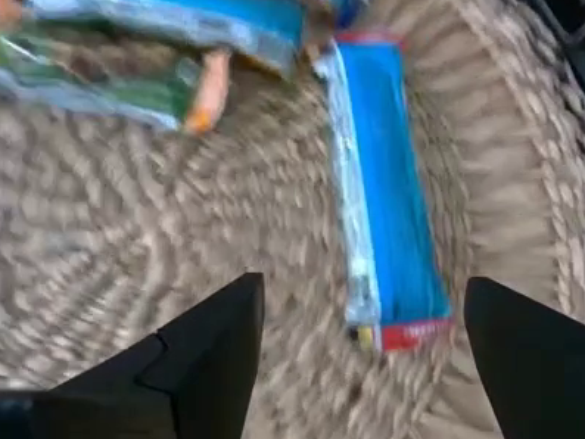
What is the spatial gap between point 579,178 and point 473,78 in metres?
0.064

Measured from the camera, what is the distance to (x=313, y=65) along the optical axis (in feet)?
0.681

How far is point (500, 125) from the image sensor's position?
0.205 metres

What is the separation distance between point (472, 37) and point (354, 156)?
3.65 inches

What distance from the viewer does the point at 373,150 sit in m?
0.178

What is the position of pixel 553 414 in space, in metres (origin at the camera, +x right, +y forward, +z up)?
(0.040, 0.070, -0.030)

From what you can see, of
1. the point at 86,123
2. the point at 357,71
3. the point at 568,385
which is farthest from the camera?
the point at 86,123

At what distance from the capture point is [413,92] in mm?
210

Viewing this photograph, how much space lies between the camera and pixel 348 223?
0.179 metres

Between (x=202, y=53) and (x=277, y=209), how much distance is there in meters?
0.071

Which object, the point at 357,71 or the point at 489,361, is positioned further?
the point at 357,71

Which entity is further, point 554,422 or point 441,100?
point 441,100

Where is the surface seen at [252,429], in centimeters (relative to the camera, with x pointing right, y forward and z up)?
(-1.4, 17.6, -7.7)

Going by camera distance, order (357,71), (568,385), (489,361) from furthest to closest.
(357,71) > (489,361) > (568,385)

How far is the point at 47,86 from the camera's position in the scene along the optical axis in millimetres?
191

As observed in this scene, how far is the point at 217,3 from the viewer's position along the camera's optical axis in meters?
0.191

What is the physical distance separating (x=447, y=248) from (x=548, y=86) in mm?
91

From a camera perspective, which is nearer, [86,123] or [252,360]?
[252,360]

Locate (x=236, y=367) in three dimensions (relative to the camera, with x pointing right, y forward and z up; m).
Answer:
(-0.010, 0.084, -0.026)

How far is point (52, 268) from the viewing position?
19.3 centimetres

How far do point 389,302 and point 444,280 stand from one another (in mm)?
33

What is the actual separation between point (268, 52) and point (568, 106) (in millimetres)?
134

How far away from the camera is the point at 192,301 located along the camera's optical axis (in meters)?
0.188
